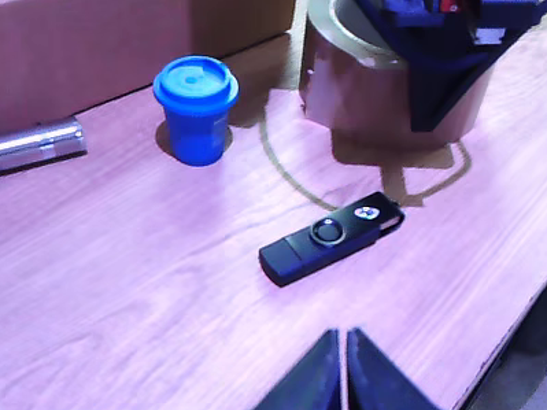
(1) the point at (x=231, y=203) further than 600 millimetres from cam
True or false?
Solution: false
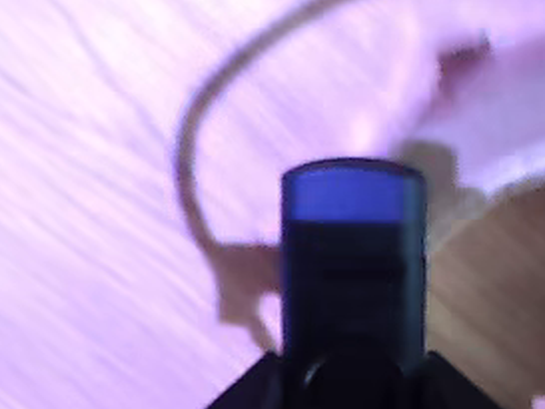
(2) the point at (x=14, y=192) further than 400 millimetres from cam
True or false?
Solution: false
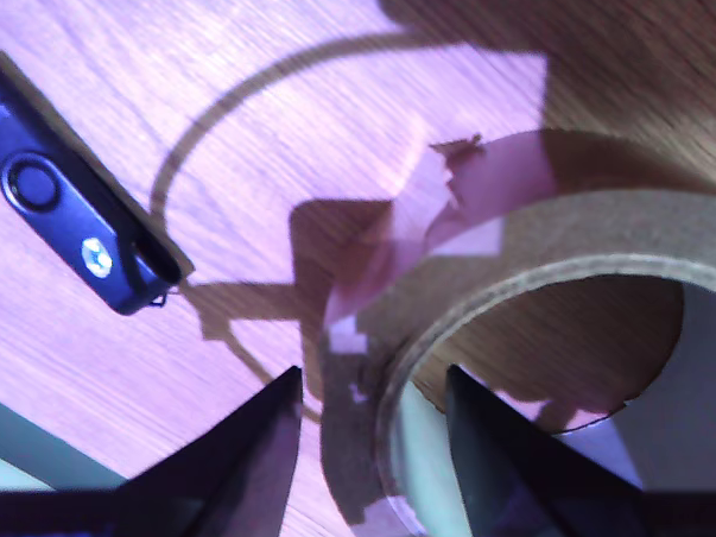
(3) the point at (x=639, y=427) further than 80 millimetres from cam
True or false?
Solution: true
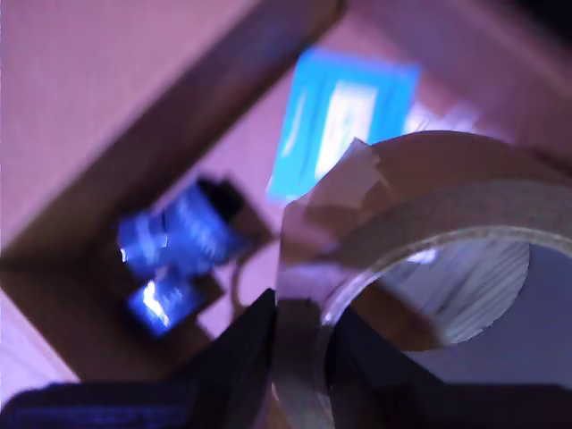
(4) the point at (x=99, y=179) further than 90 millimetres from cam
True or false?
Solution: true
